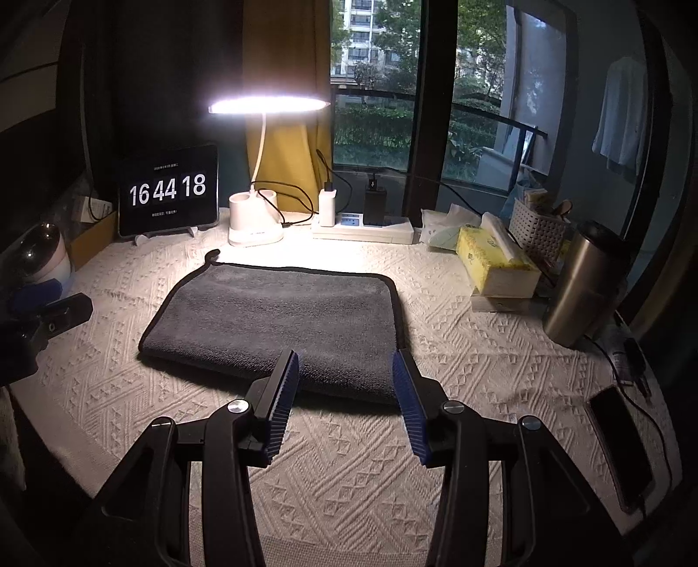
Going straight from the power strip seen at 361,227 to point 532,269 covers 30.0 centimeters.
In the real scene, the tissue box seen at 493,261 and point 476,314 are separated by 7.6 centimeters, point to point.
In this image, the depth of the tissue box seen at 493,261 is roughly 30.9 centimeters.
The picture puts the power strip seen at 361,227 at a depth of 48.3 centimeters.
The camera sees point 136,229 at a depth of 44.2 centimeters.
